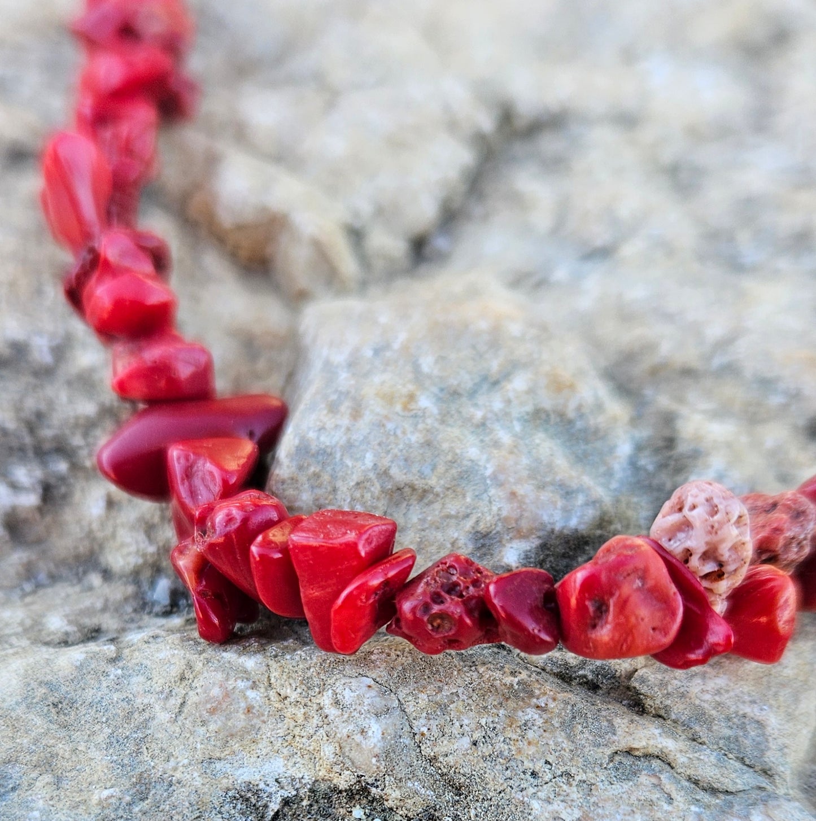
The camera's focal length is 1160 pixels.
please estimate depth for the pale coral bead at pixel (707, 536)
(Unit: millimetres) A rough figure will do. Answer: 69 millimeters
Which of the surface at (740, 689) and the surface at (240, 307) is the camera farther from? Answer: the surface at (240, 307)
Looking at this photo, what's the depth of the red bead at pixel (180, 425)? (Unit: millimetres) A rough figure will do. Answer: 81 millimeters
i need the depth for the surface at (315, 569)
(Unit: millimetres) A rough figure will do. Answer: 69 millimeters
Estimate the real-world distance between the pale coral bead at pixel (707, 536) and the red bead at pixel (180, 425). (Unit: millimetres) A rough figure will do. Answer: 37 millimeters
